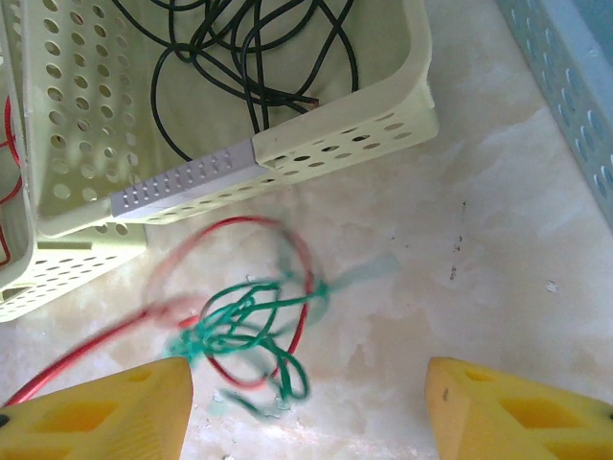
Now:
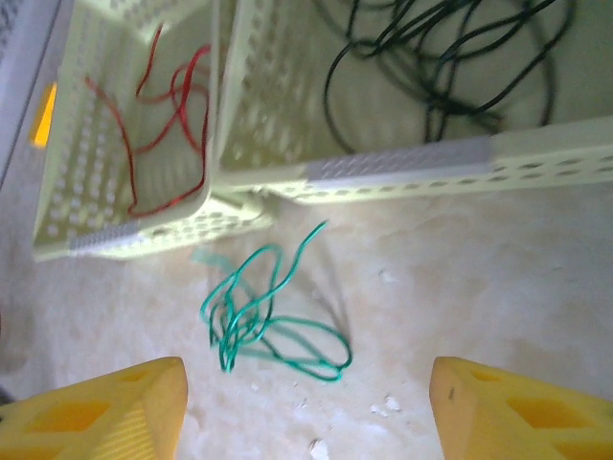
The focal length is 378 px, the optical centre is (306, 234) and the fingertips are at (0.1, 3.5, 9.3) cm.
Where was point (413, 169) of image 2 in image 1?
[195, 185]
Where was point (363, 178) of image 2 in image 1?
[160, 202]
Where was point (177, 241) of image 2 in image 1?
[55, 292]
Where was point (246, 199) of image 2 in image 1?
[94, 236]
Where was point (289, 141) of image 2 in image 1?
[131, 163]
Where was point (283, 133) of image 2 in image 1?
[120, 158]
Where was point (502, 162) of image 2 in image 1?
[269, 161]
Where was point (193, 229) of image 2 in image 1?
[59, 278]
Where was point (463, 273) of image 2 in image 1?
[318, 260]
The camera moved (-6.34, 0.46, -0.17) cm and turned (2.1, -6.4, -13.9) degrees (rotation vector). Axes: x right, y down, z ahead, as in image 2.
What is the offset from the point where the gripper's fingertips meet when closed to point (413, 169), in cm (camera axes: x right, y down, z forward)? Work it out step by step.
Same point in image 1: (195, 185)
Lens distortion: small
With the camera's turn undone = (195, 185) rotated by (-2.1, 6.4, 13.9) degrees = (252, 180)
Shift in x = 252 - 413 = -161 px
Pixels from centre = 252 - 306 = -54 px
Depth = (focal length × move right - pixels from centre × move ahead) / shift = (378 × (-6.34) - (-54) × (-0.17)) / (-161) = (-2396.52 - 9.18) / (-161) = -2405.7 / (-161) = 14.9 cm
Right of the camera = (x - centre x) × depth / focal length = (413 - 306) × 14.9 / 378 = 4.2 cm
Down from the camera = (y - centre y) × depth / focal length = (169 - 234) × 14.9 / 378 = -2.6 cm
From the fingertips = (right, down, depth) - fingertips = (4.2, -2.6, 14.9) - (0.1, 3.5, 9.3) = (4.1, -6.1, 5.6) cm
If I closed now, would that point be between the fingertips? no
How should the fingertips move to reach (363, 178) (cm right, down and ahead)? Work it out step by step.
Same point in image 1: (160, 202)
Lens distortion: small
With the camera's turn undone = (160, 202) rotated by (-2.1, 6.4, 13.9) degrees = (216, 189)
Shift in x = 216 - 363 = -147 px
Pixels from centre = 216 - 306 = -90 px
Depth = (focal length × move right - pixels from centre × move ahead) / shift = (378 × (-6.34) - (-90) × (-0.17)) / (-147) = (-2396.52 - 15.3) / (-147) = -2411.82 / (-147) = 16.4 cm
Right of the camera = (x - centre x) × depth / focal length = (363 - 306) × 16.4 / 378 = 2.5 cm
Down from the camera = (y - centre y) × depth / focal length = (178 - 234) × 16.4 / 378 = -2.4 cm
From the fingertips = (right, down, depth) - fingertips = (2.5, -2.4, 16.4) - (0.1, 3.5, 9.3) = (2.4, -5.9, 7.1) cm
If I closed now, would that point be between the fingertips? no
